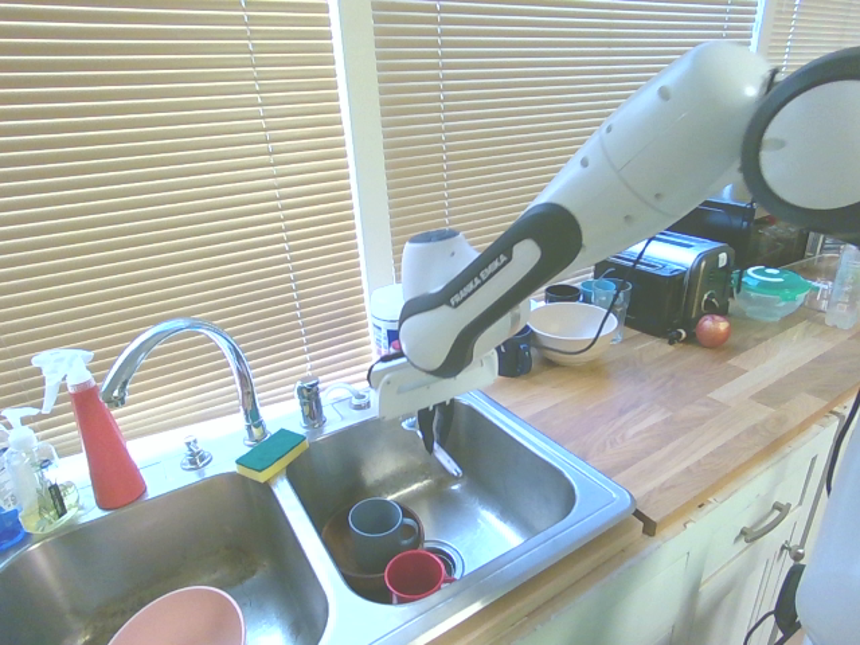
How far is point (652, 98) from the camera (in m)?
0.418
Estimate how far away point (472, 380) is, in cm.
80.4
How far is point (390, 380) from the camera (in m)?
0.730
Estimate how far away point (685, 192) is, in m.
0.434
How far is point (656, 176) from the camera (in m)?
0.428
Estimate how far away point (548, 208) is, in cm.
47.4
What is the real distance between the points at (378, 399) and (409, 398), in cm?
4.8
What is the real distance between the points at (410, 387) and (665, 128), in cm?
46.9
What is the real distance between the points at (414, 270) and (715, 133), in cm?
37.4
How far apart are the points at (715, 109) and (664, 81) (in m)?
0.049
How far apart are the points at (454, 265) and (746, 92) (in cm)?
35.6
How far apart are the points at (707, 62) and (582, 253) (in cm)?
17.0
